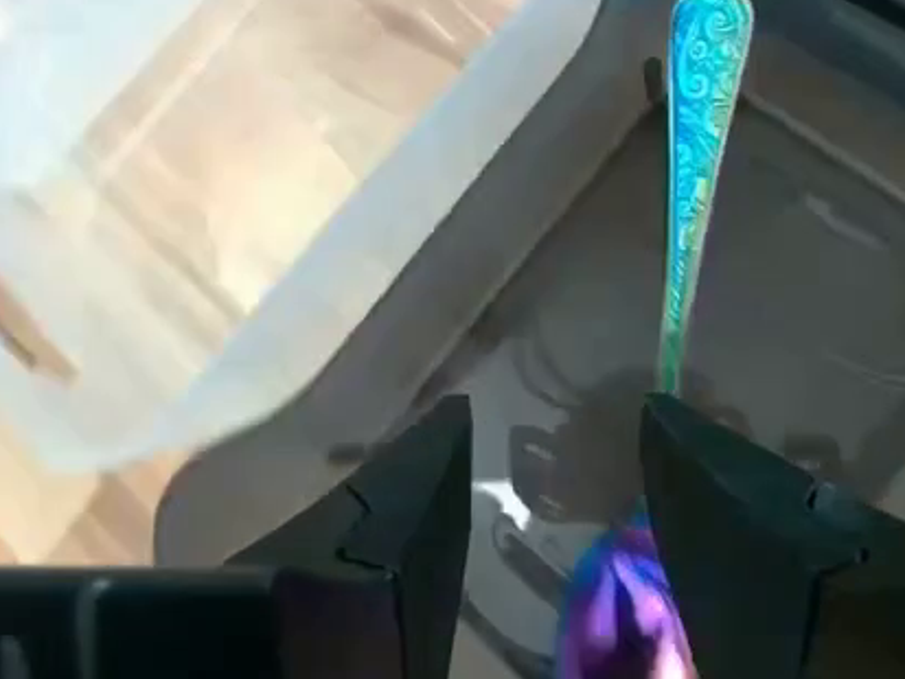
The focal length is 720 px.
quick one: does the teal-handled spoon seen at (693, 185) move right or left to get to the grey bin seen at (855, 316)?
Right.
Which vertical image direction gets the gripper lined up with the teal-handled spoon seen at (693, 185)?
Up.
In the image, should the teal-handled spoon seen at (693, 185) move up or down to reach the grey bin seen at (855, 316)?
Down.
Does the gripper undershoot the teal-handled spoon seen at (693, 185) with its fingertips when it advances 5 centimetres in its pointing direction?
Yes.
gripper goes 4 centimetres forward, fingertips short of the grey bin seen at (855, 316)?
Yes.
